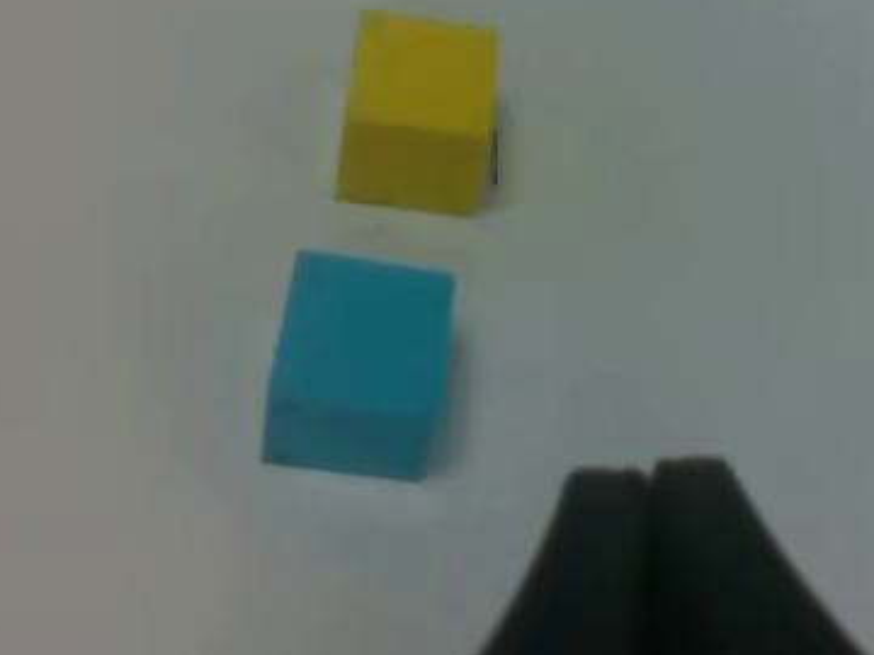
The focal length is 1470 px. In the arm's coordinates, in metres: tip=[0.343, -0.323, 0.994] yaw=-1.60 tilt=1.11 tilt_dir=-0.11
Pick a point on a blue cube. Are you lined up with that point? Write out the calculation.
Blue cube: pixel (365, 365)
Going straight down, the gripper lands: below the picture
Offset right in the picture ~ -0.016 m
Offset up in the picture ~ 0.139 m
Picture right, in the arm's axes = (cos(yaw), sin(yaw)) = (cos(-1.60), sin(-1.60)) = (-0.029, -1.000)
Picture up, in the arm's axes = (-sin(yaw), cos(yaw)) = (1.000, -0.029)
Move = offset right * picture right + offset up * picture up = -0.016 * (-0.029, -1.000) + 0.139 * (1.000, -0.029) = (0.139, 0.012) m
Goal = tip + move = (0.343, -0.323) + (0.139, 0.012) = (0.482, -0.311) m
Length of the move = sqrt(0.139**2 + 0.012**2) = 0.140 m
Lined up (within 0.02 m)? 0.140 >= 0.02, so no
